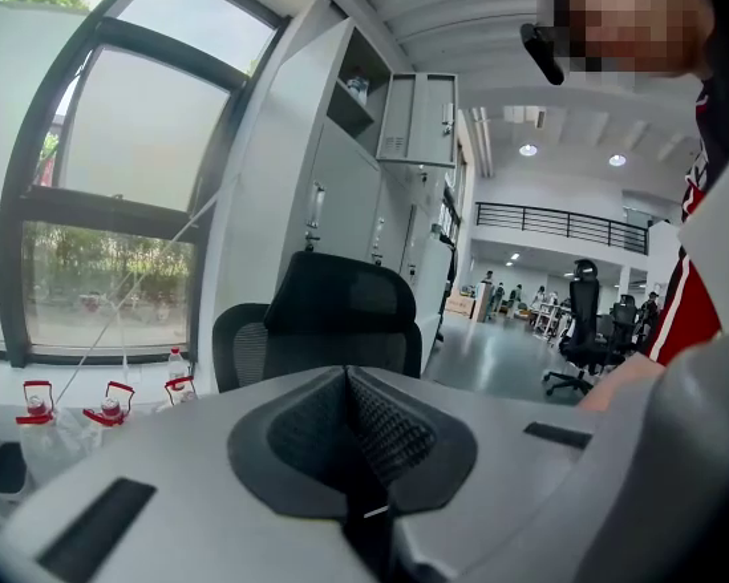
How far away does the spot at column 406, row 211 sit from the point where this was shot? Answer: 0.845 meters
How far away does the spot at column 347, row 181 sit from the point where this was shot? Answer: 0.504 meters
How far away does the spot at column 171, row 259 sit from the point where this was shot? Answer: 0.752 meters
How far away does the spot at column 465, row 251 sit from the point where this was shot? Answer: 5.409 meters
